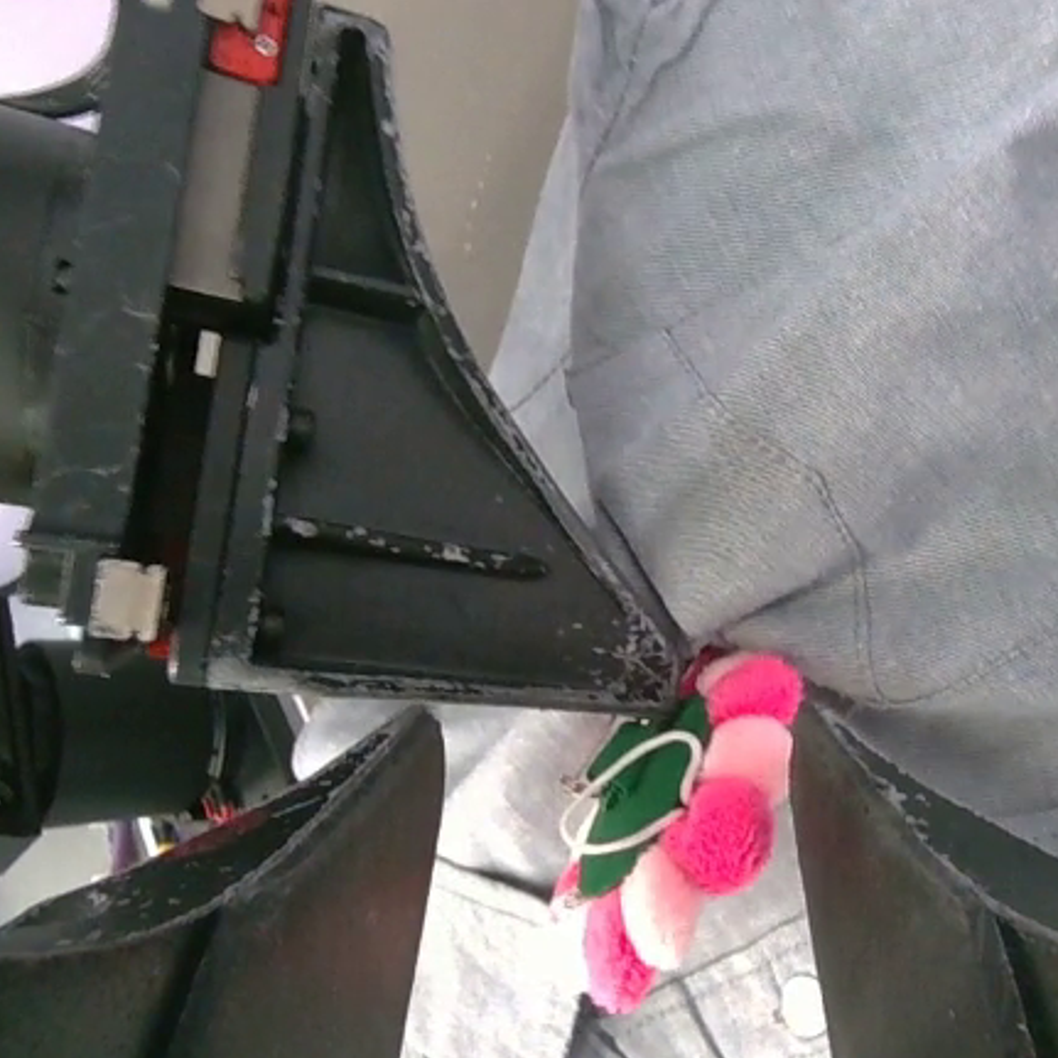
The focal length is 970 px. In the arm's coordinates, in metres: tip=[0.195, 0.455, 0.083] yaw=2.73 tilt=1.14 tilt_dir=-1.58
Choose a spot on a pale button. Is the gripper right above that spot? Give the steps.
Pale button: pixel (801, 992)
Spot straight below the gripper: (704, 719)
Error right in the picture ≈ -0.004 m
Error up in the picture ≈ -0.055 m
Picture right, in the arm's axes = (cos(yaw), sin(yaw)) = (cos(2.73), sin(2.73)) = (-0.916, 0.400)
Picture up, in the arm's axes = (-sin(yaw), cos(yaw)) = (-0.400, -0.916)
Move = error right × picture right + error up × picture up = -0.004 × (-0.916, 0.400) + (-0.055) × (-0.400, -0.916) = (0.026, 0.049) m
New position = tip + move = (0.195, 0.455) + (0.026, 0.049) = (0.221, 0.504) m
Distance to move = √(0.026² + 0.049²) = 0.055 m
Lined up (within 0.02 m)? 0.055 ≥ 0.02, so no
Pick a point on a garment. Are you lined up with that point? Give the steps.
Garment: pixel (965, 337)
Spot straight below the gripper: (704, 719)
Error right in the picture ≈ 0.036 m
Error up in the picture ≈ 0.071 m
Picture right, in the arm's axes = (cos(yaw), sin(yaw)) = (cos(2.73), sin(2.73)) = (-0.916, 0.400)
Picture up, in the arm's axes = (-sin(yaw), cos(yaw)) = (-0.400, -0.916)
Move = error right × picture right + error up × picture up = 0.036 × (-0.916, 0.400) + 0.071 × (-0.400, -0.916) = (-0.061, -0.051) m
New position = tip + move = (0.195, 0.455) + (-0.061, -0.051) = (0.134, 0.404) m
Distance to move = √((-0.061)² + (-0.051)²) = 0.080 m
Lined up (within 0.02 m)? 0.080 ≥ 0.02, so no
